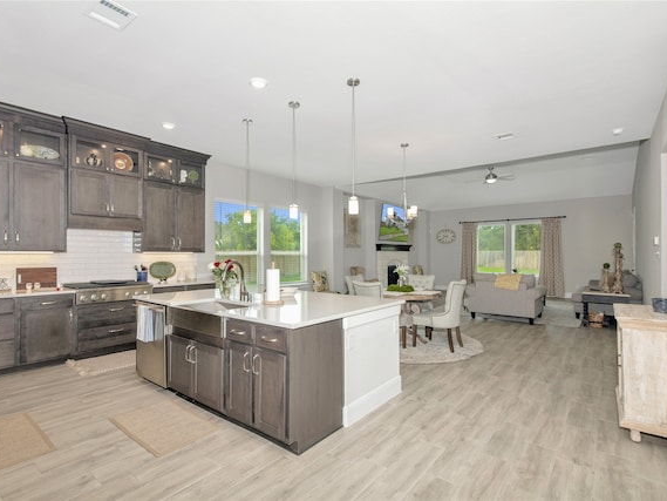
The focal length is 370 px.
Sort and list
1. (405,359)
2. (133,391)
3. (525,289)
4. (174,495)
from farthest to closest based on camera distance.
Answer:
(525,289) > (405,359) > (133,391) > (174,495)

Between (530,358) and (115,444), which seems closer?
(115,444)

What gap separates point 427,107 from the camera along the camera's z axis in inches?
157

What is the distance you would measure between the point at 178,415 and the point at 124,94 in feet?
10.1

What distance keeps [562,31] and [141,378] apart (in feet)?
15.9

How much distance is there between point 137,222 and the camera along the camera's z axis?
5159 mm

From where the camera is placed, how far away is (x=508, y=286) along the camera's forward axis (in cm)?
695

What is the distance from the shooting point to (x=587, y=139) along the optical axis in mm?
5161

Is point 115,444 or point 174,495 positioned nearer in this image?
point 174,495

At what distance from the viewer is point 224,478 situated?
2.24m

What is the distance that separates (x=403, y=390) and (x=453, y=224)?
31.5ft

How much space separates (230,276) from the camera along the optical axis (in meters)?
3.64

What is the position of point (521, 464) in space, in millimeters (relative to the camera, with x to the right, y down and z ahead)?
(1206, 1376, 2431)

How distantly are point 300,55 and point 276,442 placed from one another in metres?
2.93

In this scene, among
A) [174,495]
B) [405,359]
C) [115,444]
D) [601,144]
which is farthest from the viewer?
[601,144]

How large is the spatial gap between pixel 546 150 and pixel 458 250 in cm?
678

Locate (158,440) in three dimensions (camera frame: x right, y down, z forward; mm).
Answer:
(-1266, 1374, 2647)

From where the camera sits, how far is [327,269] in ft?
27.7

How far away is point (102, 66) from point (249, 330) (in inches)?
99.1

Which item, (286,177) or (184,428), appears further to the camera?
(286,177)

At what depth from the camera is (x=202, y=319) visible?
123 inches

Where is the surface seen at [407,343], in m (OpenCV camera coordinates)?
(1.07, 1.35, 5.45)

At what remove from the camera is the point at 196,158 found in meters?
5.87
